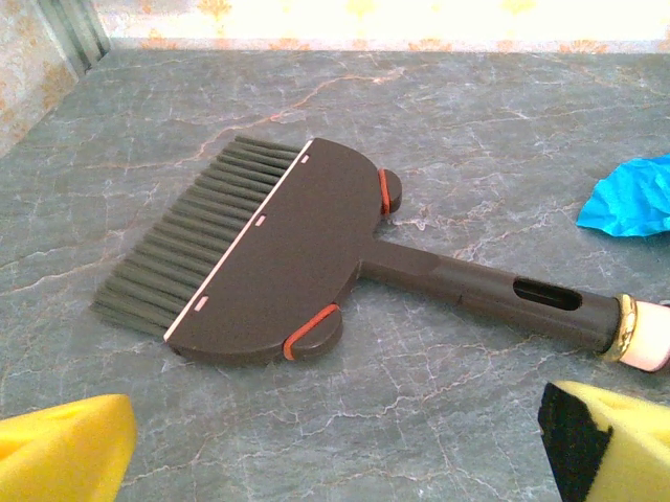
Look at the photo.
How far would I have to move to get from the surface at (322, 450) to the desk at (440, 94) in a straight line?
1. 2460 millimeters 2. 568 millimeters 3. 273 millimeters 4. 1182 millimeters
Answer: 3
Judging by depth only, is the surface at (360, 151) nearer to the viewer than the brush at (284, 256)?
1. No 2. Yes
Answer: 1
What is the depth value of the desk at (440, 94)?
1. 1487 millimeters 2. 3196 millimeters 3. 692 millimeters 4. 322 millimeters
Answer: 4
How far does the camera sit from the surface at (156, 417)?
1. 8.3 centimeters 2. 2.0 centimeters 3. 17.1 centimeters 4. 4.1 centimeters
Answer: 3
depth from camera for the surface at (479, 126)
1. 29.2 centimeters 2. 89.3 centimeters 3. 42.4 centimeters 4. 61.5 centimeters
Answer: 1
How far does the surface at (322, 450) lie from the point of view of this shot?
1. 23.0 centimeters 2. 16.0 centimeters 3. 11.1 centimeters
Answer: 2
